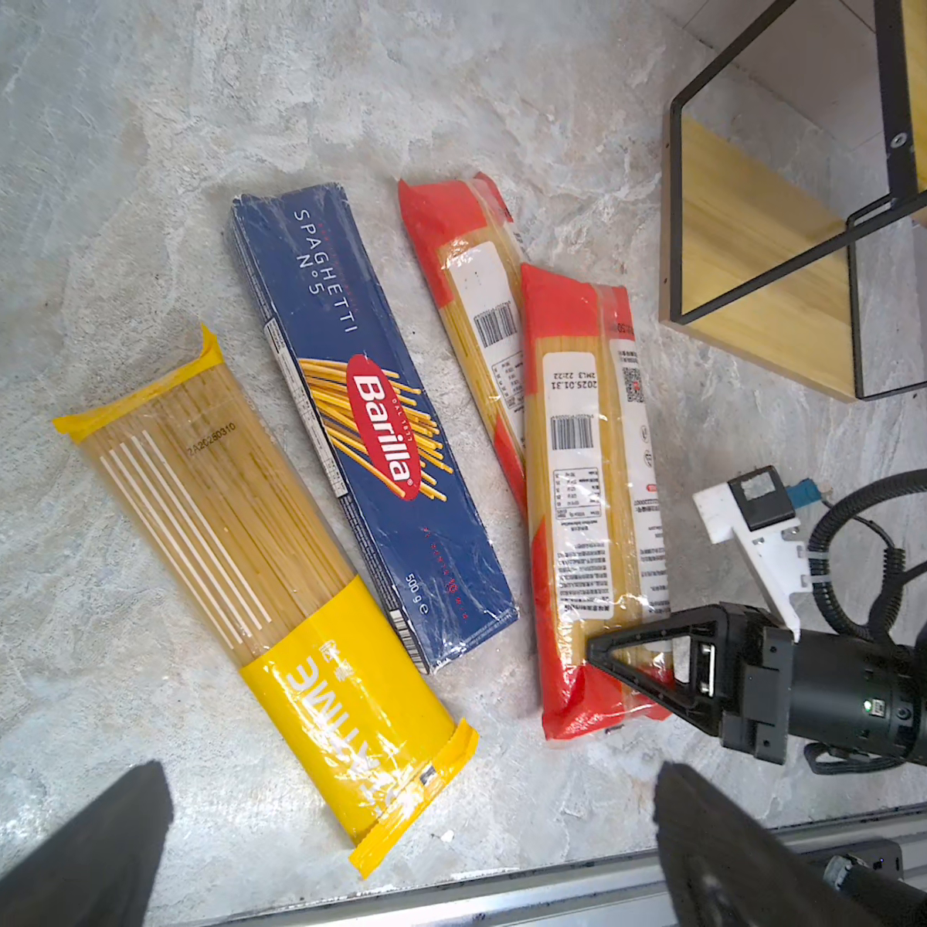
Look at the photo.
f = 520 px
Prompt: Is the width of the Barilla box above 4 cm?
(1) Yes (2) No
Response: 1

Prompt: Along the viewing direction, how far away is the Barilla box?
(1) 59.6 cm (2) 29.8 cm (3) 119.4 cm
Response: 2

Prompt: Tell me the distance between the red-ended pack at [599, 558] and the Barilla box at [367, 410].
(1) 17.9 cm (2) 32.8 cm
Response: 1

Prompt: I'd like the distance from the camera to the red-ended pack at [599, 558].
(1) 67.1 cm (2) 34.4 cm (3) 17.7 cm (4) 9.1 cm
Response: 2

